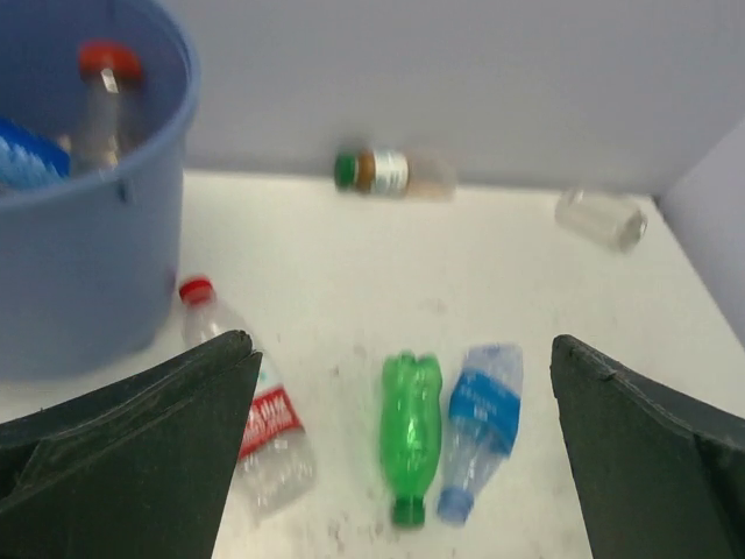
<question>Do your fingertips sit right of the red cap @ 106,55? Reply YES or NO.</question>
<answer>YES</answer>
<question>Does the gripper undershoot the green cap @ 408,507 with its fingertips when it advances 0.03 metres in its pointing direction? Reply YES or NO.</question>
<answer>YES</answer>
<question>Which way, right or left, must a person slide the blue cap @ 455,501 in this image to put it in line with the gripper?</question>
<answer>left</answer>
<question>On screen, relative to the blue cap @ 455,501, is the blue bottle @ 483,408 up or down?</question>
<answer>up</answer>
<question>in this photo, which way does the green bottle @ 411,375 have to slide to end up at the red cap @ 106,55: right or left?</question>
<answer>left</answer>
<question>Which horizontal direction in the frame leads the green cap @ 408,507 to the red cap @ 106,55?</question>
<answer>left</answer>
